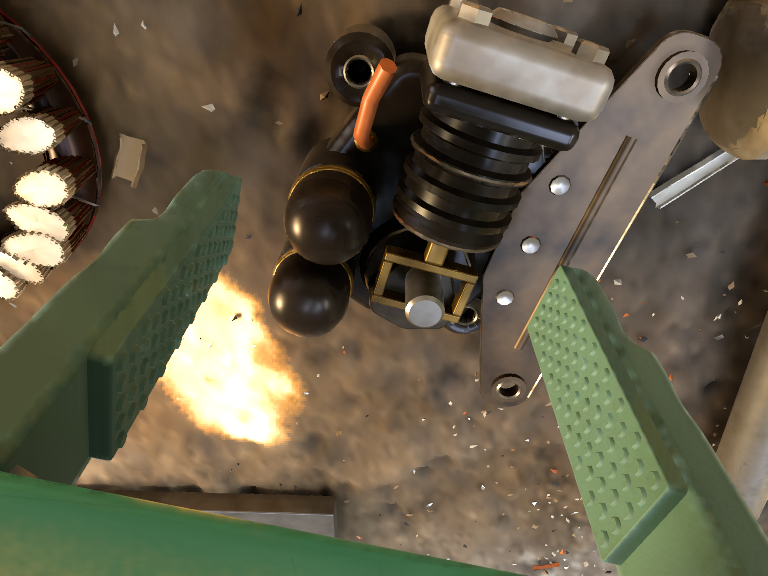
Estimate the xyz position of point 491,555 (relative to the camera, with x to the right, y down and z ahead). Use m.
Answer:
(0.065, 0.161, 0.324)

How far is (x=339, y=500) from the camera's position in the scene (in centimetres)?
30.2

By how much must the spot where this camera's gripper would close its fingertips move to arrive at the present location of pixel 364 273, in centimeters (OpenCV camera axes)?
(-1.0, 0.5, 4.0)

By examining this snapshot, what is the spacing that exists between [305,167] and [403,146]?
3.1cm

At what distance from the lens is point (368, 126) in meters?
0.15

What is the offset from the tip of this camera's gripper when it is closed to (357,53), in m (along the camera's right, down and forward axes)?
(-0.011, -0.057, 0.008)

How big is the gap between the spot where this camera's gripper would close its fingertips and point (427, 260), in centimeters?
2.0

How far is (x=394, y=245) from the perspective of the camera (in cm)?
17.9

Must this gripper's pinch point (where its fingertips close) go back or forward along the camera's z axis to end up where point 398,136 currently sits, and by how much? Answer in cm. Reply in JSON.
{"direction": "forward", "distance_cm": 2.0}

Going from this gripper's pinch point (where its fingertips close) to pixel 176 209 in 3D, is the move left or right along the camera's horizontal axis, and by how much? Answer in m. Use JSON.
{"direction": "left", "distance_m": 0.046}

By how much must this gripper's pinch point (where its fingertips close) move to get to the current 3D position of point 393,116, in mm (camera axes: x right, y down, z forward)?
(0, -42, 17)

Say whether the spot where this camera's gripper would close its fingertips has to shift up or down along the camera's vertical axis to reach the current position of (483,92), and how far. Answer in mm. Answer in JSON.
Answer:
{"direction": "up", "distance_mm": 36}

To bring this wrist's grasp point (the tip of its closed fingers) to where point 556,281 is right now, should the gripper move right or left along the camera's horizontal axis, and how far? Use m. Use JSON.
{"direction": "right", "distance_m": 0.042}

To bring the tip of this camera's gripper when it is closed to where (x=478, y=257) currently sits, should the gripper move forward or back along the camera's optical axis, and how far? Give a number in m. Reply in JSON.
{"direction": "forward", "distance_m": 0.042}

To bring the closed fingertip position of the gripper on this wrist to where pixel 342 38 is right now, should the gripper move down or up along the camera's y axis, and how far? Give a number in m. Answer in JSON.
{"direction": "up", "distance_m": 0.061}

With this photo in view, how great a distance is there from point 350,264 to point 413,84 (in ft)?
0.20

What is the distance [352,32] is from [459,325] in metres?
0.11

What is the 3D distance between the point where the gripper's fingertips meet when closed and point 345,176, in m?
0.03

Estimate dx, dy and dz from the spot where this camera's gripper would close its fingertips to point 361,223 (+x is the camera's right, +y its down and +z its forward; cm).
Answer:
(-0.9, -0.8, 0.4)

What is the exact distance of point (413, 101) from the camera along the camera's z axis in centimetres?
16.0
